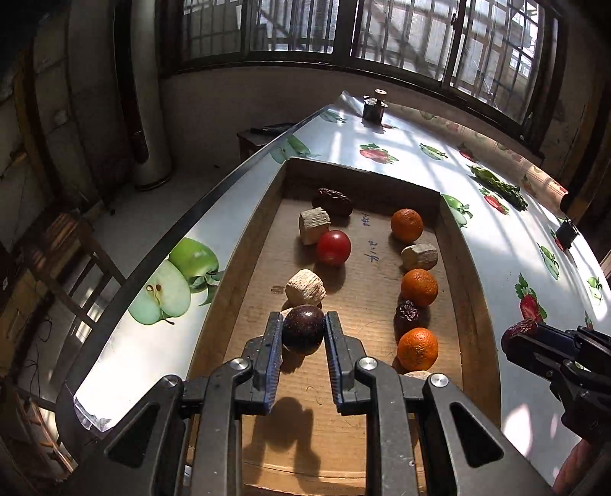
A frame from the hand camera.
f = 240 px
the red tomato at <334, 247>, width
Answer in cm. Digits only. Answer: 2.9
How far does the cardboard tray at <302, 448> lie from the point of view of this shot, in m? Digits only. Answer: 0.112
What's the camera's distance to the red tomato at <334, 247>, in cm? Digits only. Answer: 18.9
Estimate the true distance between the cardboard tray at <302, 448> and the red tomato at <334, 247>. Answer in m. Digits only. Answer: 0.153
